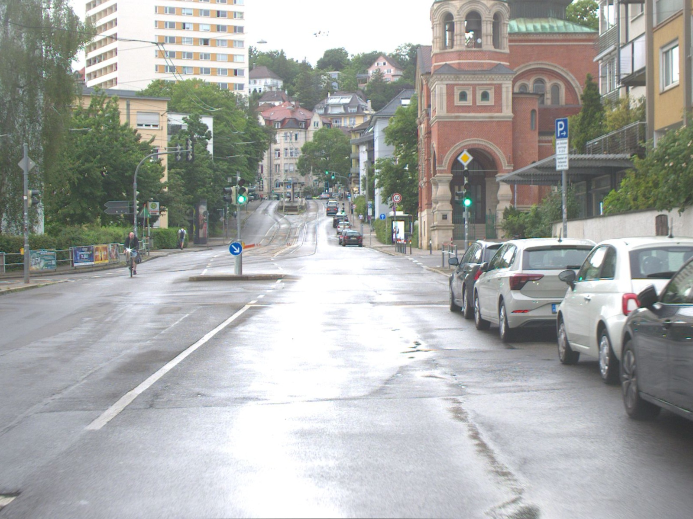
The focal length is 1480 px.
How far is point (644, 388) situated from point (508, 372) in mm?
5081

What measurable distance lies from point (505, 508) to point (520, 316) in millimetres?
11423

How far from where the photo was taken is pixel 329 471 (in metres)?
10.4

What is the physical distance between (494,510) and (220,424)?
4405 mm

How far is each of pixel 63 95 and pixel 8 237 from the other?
7.54m

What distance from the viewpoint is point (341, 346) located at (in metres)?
21.3

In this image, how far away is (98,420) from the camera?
43.2 feet

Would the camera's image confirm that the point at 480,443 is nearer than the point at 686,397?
No

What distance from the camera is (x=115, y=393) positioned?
15.2 metres

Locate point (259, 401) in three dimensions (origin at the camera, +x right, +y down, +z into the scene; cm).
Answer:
(-86, 139, 1465)

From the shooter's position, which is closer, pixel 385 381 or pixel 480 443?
pixel 480 443

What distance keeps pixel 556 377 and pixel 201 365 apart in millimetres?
4458

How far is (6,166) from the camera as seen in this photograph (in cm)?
6748

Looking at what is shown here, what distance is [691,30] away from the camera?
142ft

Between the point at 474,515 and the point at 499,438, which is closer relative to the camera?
the point at 474,515

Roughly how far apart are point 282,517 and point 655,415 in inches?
169

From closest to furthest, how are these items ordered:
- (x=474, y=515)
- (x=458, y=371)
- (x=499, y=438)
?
(x=474, y=515) → (x=499, y=438) → (x=458, y=371)

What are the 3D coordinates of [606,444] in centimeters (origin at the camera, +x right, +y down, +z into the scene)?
(205, 145, 1174)

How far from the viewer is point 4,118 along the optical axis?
67.1m

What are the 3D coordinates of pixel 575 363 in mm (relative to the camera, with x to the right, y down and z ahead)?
(2673, 1199, 17358)

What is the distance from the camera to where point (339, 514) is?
8819 millimetres

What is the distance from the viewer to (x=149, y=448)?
11.5m

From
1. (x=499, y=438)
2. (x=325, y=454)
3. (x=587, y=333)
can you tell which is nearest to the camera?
(x=325, y=454)
